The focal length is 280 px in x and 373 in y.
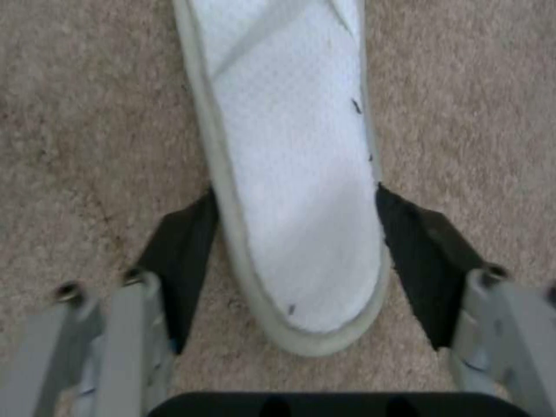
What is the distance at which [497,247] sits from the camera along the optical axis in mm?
225

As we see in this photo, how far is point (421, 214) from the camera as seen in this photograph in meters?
0.10

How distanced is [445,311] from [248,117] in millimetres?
93

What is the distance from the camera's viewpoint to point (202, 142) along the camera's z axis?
0.13 meters

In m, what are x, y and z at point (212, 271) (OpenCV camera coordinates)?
(-0.031, 0.022, 0.133)

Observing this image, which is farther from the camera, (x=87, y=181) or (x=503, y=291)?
(x=87, y=181)

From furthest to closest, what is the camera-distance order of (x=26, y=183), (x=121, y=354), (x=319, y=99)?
(x=319, y=99) → (x=26, y=183) → (x=121, y=354)

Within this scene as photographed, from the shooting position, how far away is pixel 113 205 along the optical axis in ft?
0.37

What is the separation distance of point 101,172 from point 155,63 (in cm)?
4.1

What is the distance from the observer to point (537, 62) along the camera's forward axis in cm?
25.3

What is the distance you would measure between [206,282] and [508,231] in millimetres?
245

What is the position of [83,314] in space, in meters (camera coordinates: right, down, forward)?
(-0.049, 0.020, 0.071)

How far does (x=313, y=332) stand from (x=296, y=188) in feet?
0.17

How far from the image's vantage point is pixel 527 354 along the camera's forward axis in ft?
0.20

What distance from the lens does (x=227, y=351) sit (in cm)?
13.4

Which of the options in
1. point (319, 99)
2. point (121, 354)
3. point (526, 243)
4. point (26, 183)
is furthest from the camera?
point (526, 243)

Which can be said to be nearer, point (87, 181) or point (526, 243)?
point (87, 181)

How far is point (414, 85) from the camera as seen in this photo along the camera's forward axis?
18.0 cm

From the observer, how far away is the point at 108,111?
113mm

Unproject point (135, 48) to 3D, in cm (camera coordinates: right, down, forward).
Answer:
(-5.9, -4.9, 11.7)

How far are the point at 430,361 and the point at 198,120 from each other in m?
0.18

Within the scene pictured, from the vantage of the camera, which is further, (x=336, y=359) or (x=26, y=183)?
(x=336, y=359)

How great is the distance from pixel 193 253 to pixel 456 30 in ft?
0.70
